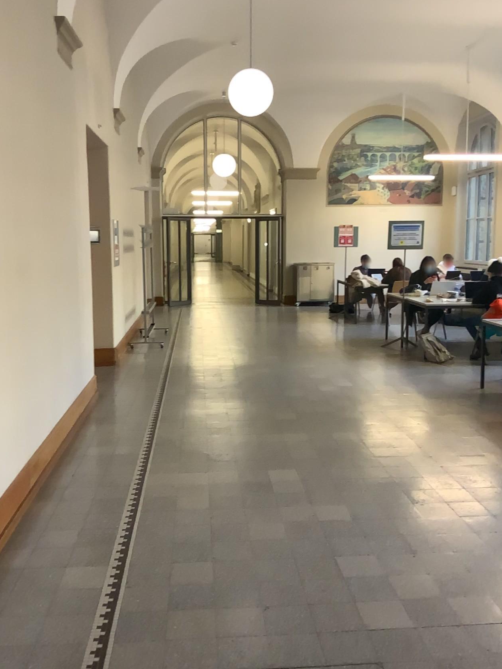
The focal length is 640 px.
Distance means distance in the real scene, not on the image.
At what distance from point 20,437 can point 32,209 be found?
1.40 meters

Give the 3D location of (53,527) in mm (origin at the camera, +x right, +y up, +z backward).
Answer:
(-1056, -1032, -3436)

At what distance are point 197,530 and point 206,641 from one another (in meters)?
0.94

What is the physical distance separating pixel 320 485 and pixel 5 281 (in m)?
2.24

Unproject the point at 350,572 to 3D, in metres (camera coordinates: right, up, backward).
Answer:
(0.46, -1.10, -3.01)

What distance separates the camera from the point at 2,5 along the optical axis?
3.34 meters

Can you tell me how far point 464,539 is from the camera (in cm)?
334

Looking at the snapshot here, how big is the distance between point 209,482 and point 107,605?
1416 millimetres

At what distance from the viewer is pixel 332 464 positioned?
440 centimetres

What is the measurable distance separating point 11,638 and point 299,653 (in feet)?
3.64

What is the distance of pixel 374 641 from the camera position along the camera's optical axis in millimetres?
2514

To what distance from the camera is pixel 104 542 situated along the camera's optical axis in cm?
329

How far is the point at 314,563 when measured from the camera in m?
3.09

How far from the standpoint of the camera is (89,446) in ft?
15.6

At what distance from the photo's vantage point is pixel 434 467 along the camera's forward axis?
4.31m

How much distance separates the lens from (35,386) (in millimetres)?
4004

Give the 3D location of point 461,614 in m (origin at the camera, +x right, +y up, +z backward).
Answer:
(0.87, -1.16, -2.69)
